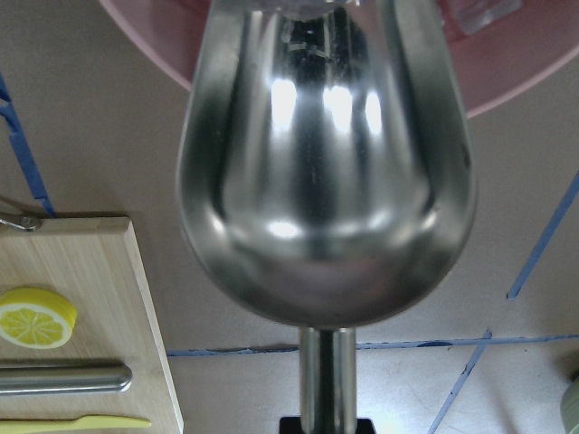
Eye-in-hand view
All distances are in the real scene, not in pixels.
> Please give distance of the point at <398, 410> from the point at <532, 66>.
48.4 centimeters
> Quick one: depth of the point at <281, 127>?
10.2 centimeters
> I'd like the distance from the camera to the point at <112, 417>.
45.5 centimeters
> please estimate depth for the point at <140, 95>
24.9 centimeters
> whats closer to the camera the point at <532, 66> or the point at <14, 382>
The point at <532, 66>
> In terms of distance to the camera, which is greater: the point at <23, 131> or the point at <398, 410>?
The point at <398, 410>
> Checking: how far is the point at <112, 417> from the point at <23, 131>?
33.8 centimeters
